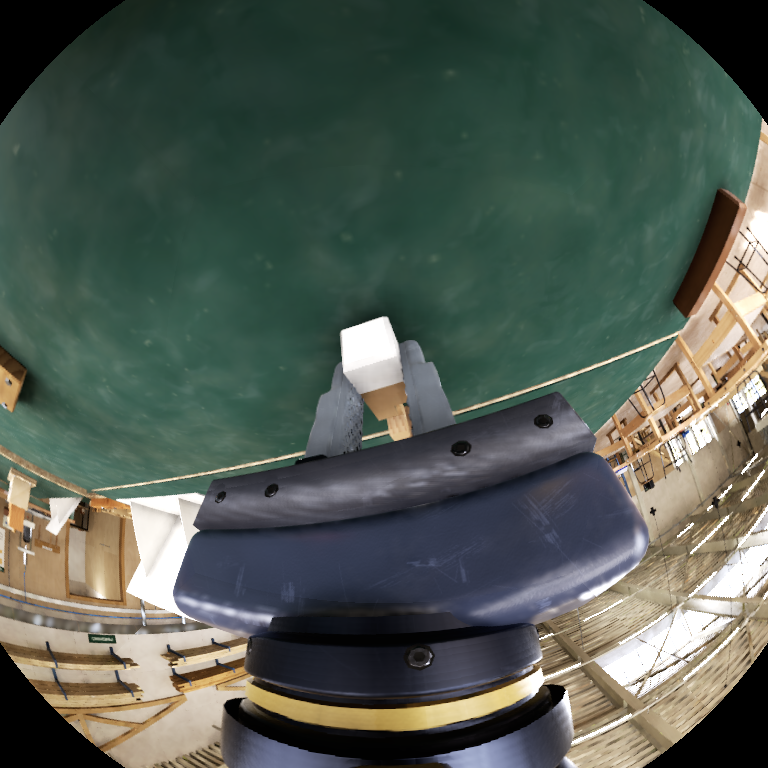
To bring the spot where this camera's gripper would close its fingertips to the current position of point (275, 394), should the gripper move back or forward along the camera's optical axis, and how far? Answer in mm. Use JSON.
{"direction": "forward", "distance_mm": 47}

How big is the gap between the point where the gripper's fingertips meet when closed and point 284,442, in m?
0.173

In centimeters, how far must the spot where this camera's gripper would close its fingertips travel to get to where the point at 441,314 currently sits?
4.9

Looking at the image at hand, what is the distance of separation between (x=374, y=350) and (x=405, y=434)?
0.302 feet

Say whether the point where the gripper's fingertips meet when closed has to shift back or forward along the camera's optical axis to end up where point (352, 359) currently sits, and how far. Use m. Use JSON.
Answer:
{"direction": "back", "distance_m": 0.031}

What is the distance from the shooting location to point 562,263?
0.137 m

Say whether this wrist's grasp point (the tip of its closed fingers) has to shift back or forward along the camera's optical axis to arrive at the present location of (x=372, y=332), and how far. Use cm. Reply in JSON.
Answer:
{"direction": "back", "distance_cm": 2.6}

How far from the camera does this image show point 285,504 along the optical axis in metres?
0.062

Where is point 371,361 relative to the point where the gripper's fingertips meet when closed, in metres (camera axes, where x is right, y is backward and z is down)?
(-0.004, 0.032, 0.000)

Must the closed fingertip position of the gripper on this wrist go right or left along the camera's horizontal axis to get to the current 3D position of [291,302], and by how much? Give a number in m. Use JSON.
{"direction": "left", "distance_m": 0.047}

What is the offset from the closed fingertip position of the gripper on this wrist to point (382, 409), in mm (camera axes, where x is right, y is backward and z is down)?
(1, -5, 25)

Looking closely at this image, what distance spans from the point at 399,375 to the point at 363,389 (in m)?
0.020

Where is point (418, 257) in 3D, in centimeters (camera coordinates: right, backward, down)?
(1.7, -12.8, -6.2)

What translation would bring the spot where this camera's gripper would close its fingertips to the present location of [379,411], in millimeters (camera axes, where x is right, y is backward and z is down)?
(-1, -7, 26)

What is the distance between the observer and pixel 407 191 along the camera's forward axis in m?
0.098

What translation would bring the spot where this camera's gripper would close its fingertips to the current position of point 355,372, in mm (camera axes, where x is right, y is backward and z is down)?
(-11, 28, 5)

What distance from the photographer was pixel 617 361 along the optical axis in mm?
258

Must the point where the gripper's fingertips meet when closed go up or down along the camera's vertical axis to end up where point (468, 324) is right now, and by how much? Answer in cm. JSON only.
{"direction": "up", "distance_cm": 2.9}

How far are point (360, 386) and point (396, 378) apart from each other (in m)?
0.018

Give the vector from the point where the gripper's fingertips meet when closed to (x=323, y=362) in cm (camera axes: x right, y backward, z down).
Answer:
(-3.8, -2.6, -0.4)
